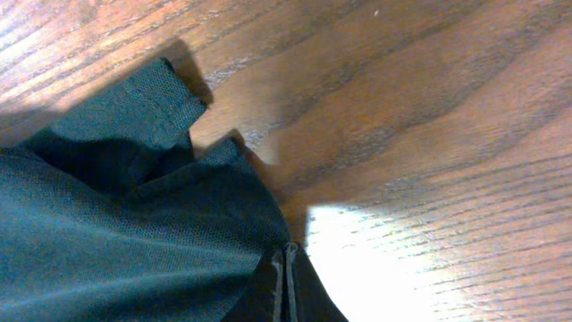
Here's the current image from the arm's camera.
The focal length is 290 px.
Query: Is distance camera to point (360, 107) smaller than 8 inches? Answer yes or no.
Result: Yes
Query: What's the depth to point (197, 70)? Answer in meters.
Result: The distance between the lens and point (197, 70) is 0.109 meters.
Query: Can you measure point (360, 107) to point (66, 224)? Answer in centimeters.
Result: The distance from point (360, 107) to point (66, 224) is 13.0 centimeters.
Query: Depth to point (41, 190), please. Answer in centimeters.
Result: Relative to the camera, point (41, 190) sits at a depth of 11.8 centimeters.
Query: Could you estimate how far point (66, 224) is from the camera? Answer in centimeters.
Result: From the lens, point (66, 224) is about 12.3 centimeters away.
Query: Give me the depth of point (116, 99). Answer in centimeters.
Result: In camera coordinates, point (116, 99) has a depth of 11.6 centimeters.
